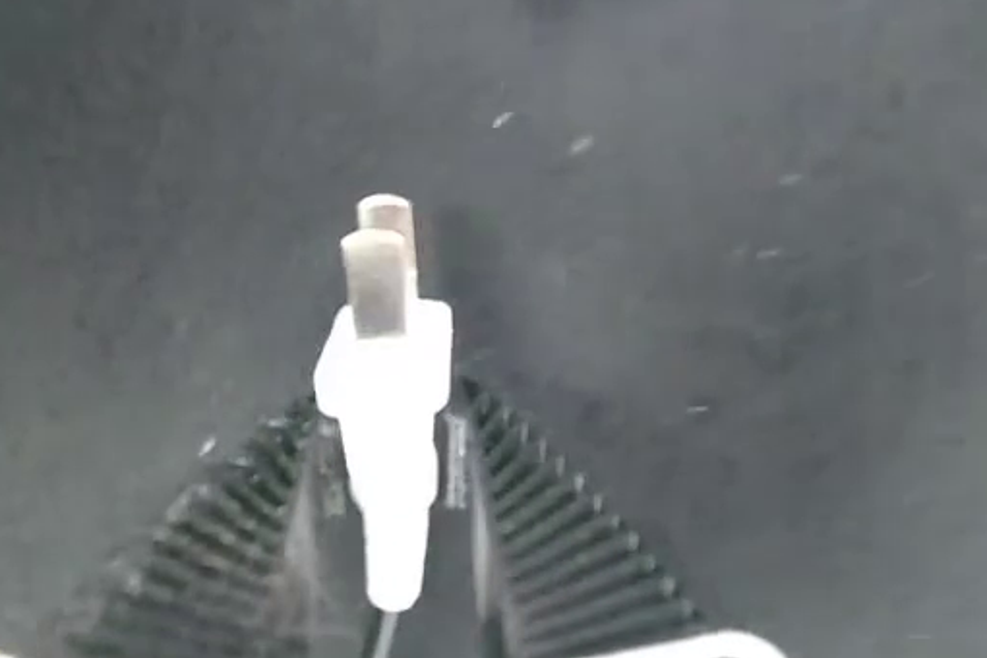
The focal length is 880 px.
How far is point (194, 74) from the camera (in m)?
0.114
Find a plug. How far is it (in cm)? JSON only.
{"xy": [388, 438], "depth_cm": 11.2}
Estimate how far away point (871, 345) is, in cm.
13.9
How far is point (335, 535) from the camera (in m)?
0.138
